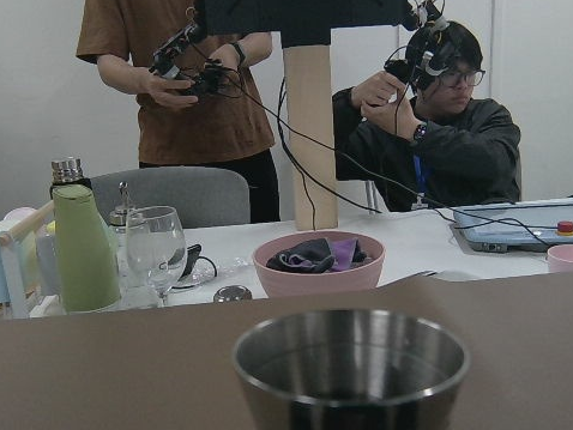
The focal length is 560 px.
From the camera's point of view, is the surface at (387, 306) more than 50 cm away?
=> Yes
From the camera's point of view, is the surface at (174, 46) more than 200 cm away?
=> No
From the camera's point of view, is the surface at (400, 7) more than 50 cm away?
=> Yes
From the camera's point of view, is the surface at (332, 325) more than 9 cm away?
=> Yes
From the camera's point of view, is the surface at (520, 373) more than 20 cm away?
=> Yes
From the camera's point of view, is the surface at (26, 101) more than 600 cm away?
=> No
